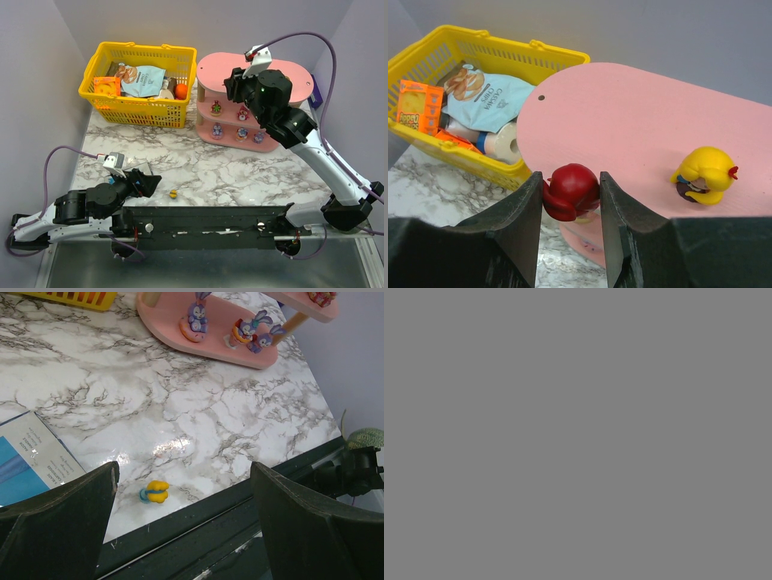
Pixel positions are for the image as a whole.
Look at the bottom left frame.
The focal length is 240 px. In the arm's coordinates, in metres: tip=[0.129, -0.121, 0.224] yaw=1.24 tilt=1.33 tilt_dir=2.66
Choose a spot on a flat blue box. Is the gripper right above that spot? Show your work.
Flat blue box: pixel (24, 466)
Going straight down, the gripper lands at: (107, 507)
Error right in the picture ≈ -0.103 m
Error up in the picture ≈ 0.034 m
Picture right, in the arm's axes = (cos(yaw), sin(yaw)) = (cos(1.24), sin(1.24)) = (0.325, 0.946)
Picture up, in the arm's axes = (-sin(yaw), cos(yaw)) = (-0.946, 0.325)
Move = error right × picture right + error up × picture up = -0.103 × (0.325, 0.946) + 0.034 × (-0.946, 0.325) = (-0.066, -0.086) m
New position = tip + move = (0.129, -0.121) + (-0.066, -0.086) = (0.063, -0.207) m
Length of the move = √((-0.066)² + (-0.086)²) = 0.108 m
Lined up (within 0.02 m)? 0.108 ≥ 0.02, so no
